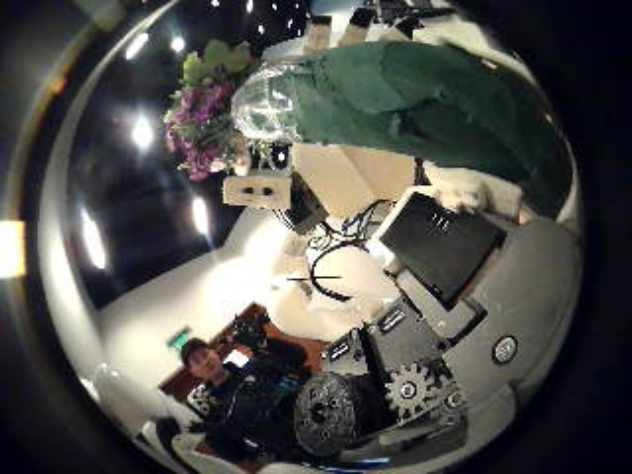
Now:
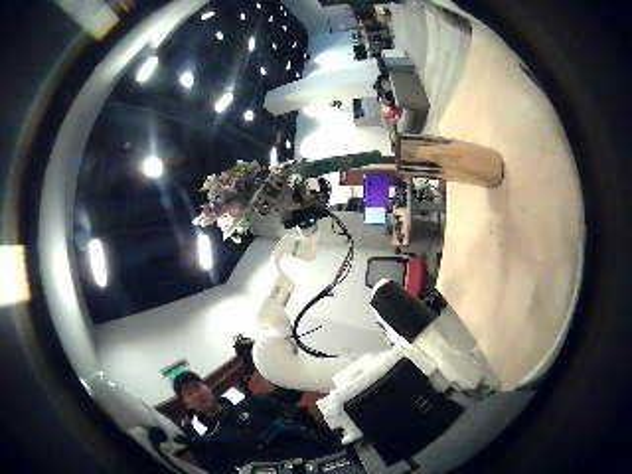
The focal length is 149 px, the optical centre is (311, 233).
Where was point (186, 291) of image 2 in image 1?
[184, 258]
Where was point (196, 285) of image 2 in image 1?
[194, 251]
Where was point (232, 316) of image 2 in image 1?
[232, 279]
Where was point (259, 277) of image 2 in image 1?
[257, 239]
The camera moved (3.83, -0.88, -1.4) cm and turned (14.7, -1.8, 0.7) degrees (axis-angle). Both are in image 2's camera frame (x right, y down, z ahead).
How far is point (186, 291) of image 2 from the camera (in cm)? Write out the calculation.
In image 1: (184, 258)
Lens distortion: too large to triangulate
Depth by eye ≈ 241.0 cm
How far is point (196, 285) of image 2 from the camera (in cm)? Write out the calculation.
In image 1: (194, 251)
Lens distortion: too large to triangulate
Depth by eye ≈ 261.6 cm
